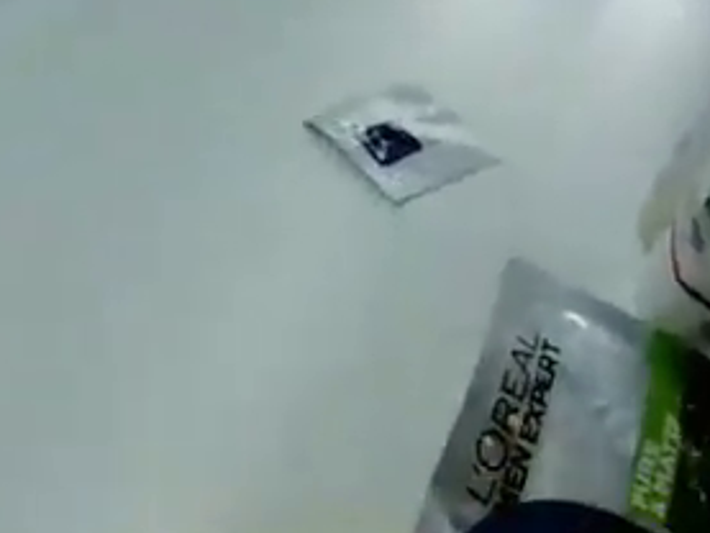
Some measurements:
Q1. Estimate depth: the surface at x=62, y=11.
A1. Approximately 31.9 cm.

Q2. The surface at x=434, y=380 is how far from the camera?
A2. Approximately 16.5 cm.

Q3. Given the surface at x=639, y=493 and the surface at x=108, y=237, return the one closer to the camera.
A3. The surface at x=639, y=493.

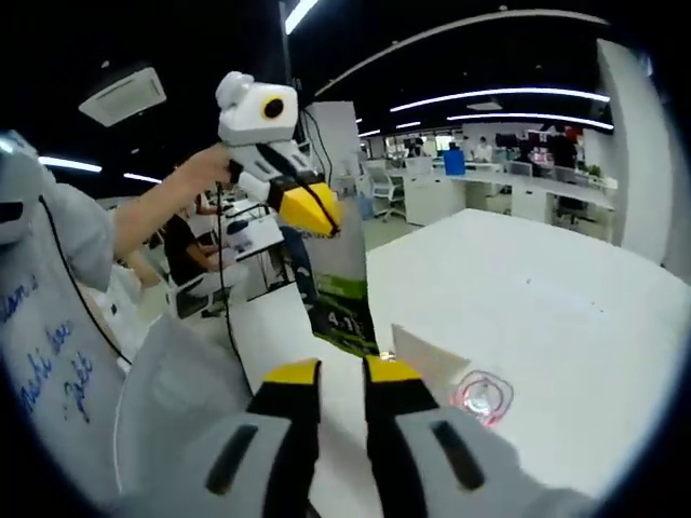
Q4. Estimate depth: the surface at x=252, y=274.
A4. Approximately 155.4 cm.

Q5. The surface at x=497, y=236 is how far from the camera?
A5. Approximately 67.0 cm.

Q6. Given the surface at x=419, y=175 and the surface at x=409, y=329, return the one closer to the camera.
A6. The surface at x=409, y=329.

